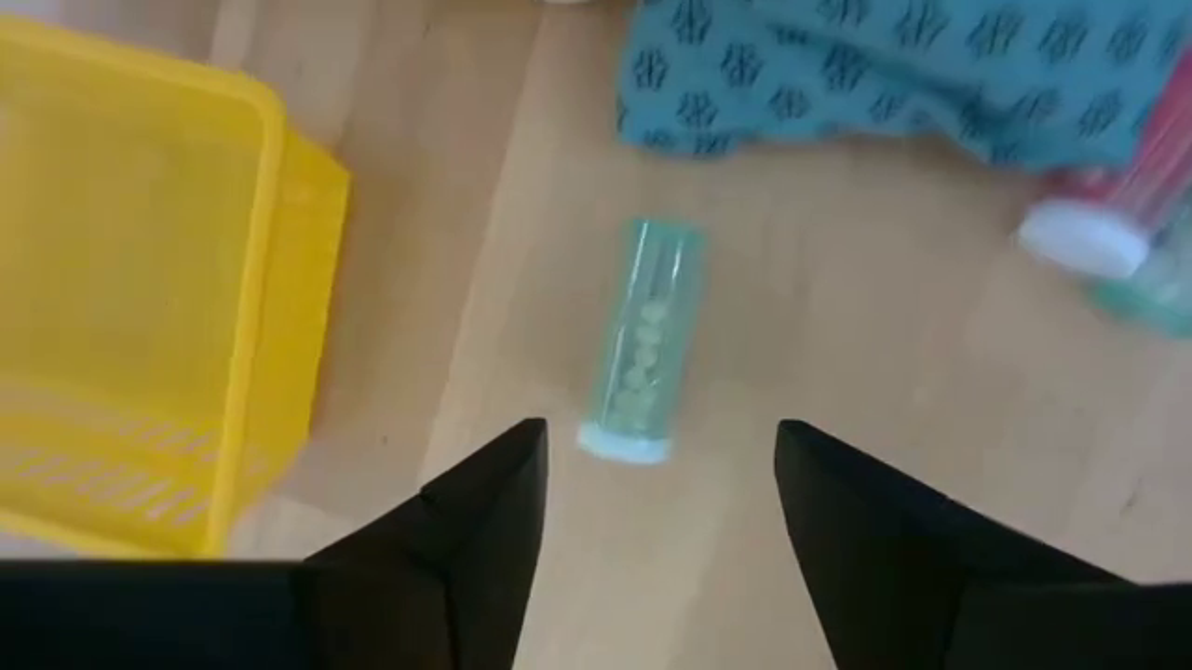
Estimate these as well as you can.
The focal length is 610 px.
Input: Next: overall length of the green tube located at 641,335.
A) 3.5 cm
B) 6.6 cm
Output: B)
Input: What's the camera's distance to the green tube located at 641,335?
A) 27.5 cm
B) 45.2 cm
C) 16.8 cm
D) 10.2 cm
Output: C)
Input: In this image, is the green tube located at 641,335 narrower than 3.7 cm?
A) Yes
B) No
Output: A)
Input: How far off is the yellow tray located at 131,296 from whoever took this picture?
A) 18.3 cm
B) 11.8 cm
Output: A)
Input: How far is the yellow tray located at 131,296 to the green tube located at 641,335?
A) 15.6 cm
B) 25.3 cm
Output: A)
